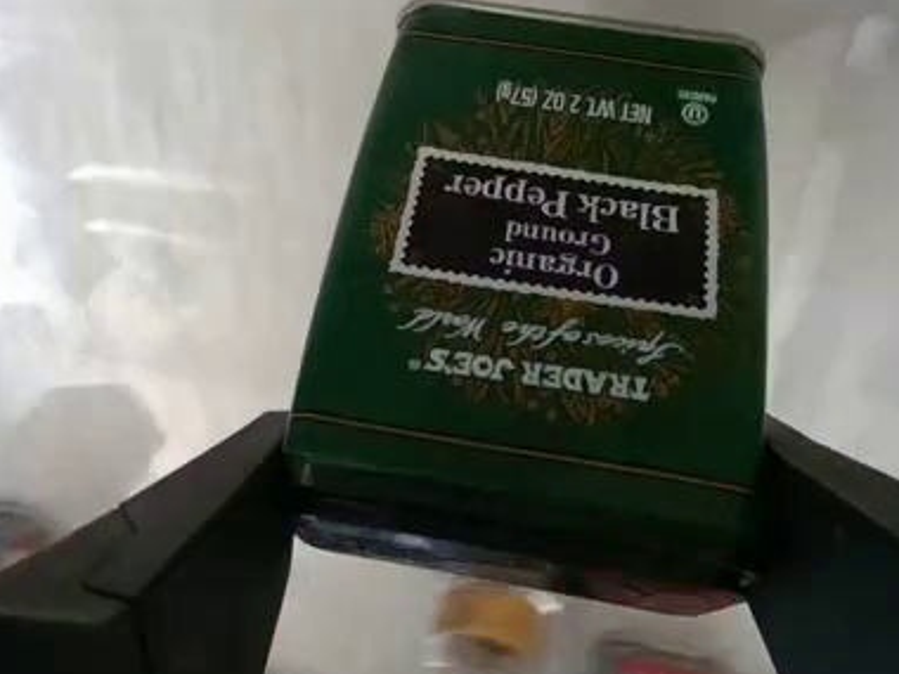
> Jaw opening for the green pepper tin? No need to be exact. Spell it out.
fifty-three millimetres
